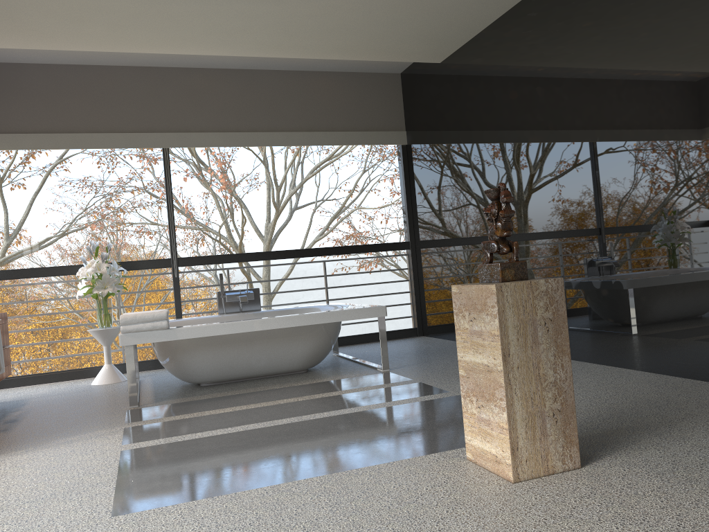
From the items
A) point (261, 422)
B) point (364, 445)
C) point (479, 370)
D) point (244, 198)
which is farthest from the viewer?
point (244, 198)

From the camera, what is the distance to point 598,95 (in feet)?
13.4

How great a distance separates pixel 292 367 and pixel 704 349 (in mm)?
2889

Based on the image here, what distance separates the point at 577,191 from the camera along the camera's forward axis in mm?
4346

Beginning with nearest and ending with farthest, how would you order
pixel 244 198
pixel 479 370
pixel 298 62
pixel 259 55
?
pixel 479 370 → pixel 259 55 → pixel 298 62 → pixel 244 198

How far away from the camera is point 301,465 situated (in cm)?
256

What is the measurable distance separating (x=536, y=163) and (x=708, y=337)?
1.88 metres

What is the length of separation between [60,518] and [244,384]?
2.52 m

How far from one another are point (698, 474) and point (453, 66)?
4.59 meters

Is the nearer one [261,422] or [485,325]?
[485,325]

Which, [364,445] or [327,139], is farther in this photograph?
[327,139]

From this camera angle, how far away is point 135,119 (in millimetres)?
6042

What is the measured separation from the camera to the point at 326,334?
4904mm

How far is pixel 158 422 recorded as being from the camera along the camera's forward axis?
3.61 m

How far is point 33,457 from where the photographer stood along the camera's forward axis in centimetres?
306

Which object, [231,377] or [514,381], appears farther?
[231,377]

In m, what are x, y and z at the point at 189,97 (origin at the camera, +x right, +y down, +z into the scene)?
(-1.67, -1.65, 6.22)

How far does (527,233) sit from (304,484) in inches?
127

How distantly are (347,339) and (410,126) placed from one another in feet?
8.08

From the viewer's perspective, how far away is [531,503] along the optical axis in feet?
6.40

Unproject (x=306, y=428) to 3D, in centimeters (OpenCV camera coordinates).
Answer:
(-25, 87, 318)

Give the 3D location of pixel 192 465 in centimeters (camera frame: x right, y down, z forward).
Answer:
(-71, 90, 269)

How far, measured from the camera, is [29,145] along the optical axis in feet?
18.8
